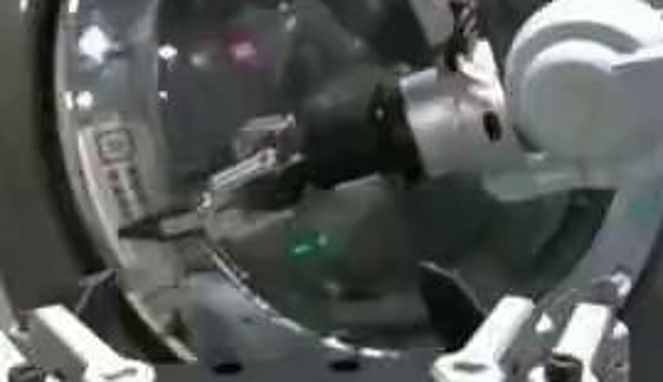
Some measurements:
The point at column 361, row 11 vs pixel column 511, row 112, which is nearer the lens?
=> pixel column 511, row 112
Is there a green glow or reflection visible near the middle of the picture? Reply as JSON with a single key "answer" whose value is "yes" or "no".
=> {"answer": "yes"}
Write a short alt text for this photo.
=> A robot arm with a gripper reaches across a round, dark, glassy surface with a pale rim.
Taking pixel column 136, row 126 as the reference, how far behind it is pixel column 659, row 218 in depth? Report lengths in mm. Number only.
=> 152
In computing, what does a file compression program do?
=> It makes files take up less storage space by encoding their data more efficiently.
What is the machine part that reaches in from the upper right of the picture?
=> It is a white, silver and black robot arm with a gripper at its end.
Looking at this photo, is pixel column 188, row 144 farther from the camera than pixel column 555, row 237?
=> nope
